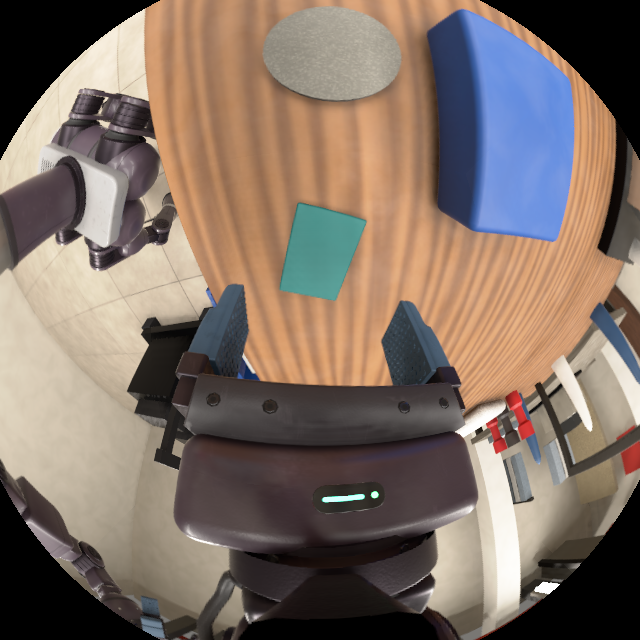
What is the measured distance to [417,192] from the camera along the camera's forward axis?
5.84 inches

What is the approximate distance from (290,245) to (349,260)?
5.5cm

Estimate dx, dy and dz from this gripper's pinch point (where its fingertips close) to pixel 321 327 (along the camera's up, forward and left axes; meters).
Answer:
(-0.011, 0.122, -0.001)

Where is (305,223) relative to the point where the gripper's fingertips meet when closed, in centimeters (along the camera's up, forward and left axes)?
(7.7, 3.4, 1.3)

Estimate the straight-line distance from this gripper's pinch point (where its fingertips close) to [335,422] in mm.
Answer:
80

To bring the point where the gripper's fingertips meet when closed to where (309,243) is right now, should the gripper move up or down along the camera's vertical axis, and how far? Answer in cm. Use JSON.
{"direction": "up", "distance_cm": 6.4}

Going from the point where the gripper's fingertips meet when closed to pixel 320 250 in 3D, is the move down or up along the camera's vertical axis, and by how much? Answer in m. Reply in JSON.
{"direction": "up", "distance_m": 0.059}

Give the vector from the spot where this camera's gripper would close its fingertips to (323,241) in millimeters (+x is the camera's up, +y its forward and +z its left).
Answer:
(65, 46, -2)

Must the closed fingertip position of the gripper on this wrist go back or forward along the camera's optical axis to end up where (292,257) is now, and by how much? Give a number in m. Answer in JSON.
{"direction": "forward", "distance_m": 0.055}

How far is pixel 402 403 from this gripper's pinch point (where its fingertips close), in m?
0.078

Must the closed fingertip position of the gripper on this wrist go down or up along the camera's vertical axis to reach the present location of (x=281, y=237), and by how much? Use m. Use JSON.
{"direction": "up", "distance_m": 0.070}

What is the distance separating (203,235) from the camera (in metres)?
0.168

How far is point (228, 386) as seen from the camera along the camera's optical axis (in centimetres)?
6.1

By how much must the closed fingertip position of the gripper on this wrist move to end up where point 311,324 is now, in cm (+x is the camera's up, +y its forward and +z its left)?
(-0.8, 11.8, 1.0)

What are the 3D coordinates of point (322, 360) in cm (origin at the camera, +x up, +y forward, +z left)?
(-5.7, 29.8, -0.4)

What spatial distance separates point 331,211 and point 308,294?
0.086 metres

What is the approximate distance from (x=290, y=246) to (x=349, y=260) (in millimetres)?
55

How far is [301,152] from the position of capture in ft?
0.418

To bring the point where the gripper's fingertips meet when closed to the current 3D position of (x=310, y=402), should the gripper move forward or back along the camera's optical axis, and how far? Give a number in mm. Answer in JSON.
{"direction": "back", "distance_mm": 69}

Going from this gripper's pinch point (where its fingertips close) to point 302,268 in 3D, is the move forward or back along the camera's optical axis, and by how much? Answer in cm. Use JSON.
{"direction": "forward", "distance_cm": 6.3}
